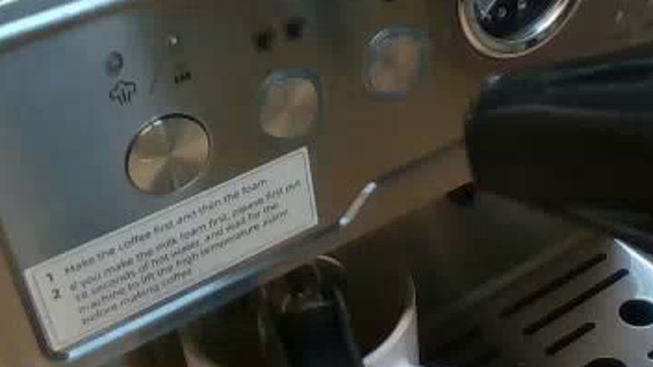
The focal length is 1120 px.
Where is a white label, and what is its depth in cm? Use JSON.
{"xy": [108, 278], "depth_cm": 25.0}
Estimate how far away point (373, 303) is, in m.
0.39
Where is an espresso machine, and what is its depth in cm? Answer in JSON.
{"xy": [199, 4], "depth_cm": 23.0}
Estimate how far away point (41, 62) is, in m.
0.21
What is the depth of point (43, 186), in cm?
22.8
